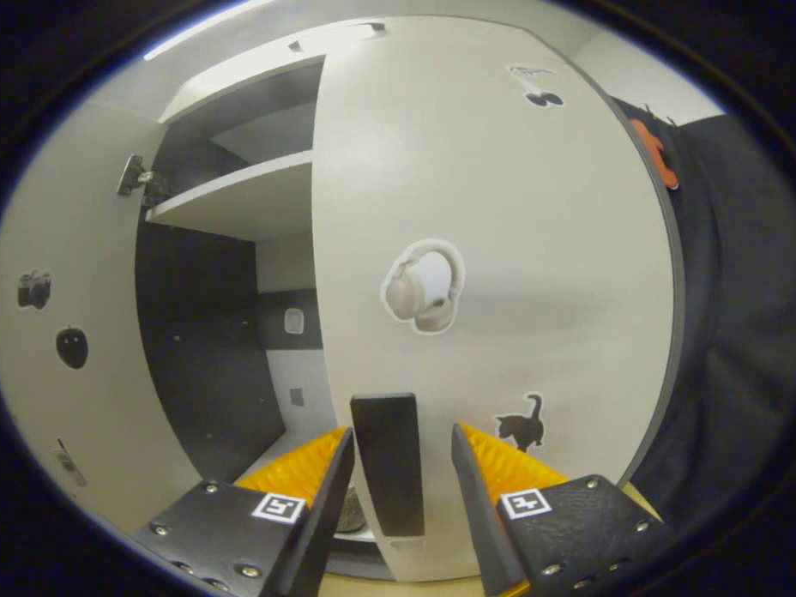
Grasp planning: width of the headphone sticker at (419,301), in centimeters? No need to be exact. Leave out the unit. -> 4
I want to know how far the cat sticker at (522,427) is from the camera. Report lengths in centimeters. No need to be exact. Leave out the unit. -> 16
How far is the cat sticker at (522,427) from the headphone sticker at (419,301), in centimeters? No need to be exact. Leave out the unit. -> 12
